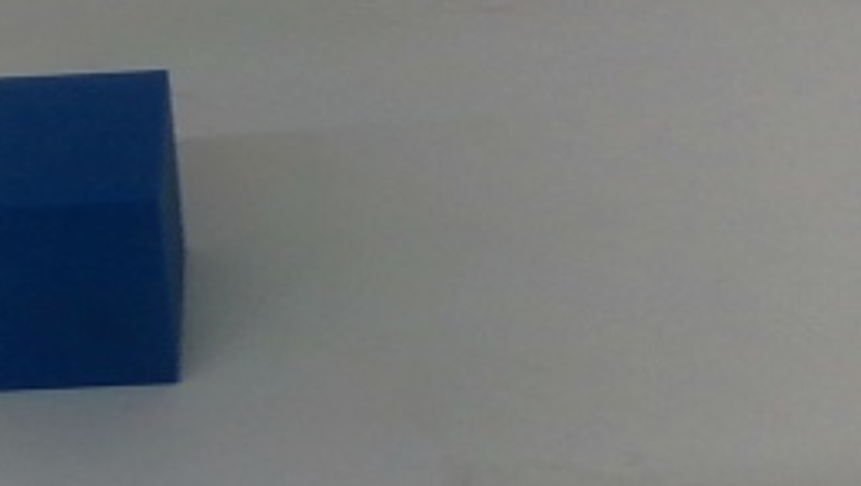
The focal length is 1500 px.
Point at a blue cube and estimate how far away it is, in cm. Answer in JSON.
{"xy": [48, 211], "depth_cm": 30.2}
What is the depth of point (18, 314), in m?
0.320
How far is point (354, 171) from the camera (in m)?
0.396
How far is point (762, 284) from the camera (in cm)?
34.9
